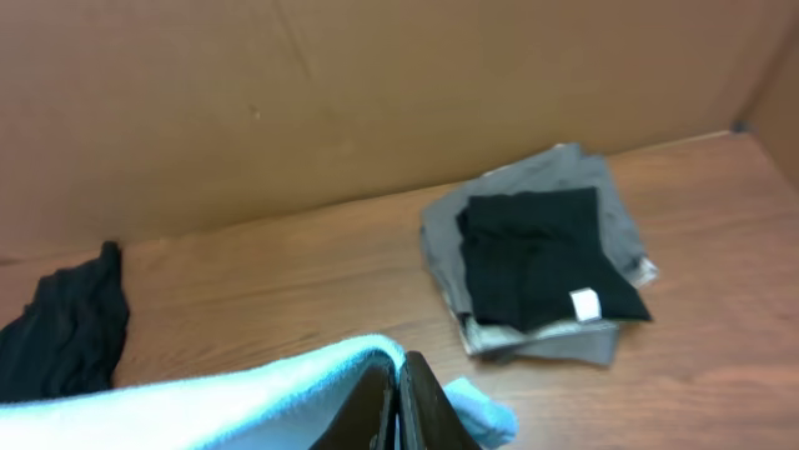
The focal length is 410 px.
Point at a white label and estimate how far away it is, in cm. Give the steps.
Position in the image: (583, 298)
Opposite edges: (582, 289), (590, 319)
Size in the image = √((590 − 582)² + (319 − 289)²) = 31 px
Real size ≈ 3.7 cm
Distance from the camera = focal length × real size ÷ size in the image = 410 × 3.7 ÷ 31 = 48.9 cm
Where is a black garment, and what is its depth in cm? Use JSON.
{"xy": [63, 343], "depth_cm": 72.6}
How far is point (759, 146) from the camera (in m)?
0.659
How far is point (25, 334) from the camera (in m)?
0.770
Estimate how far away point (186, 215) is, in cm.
79.3
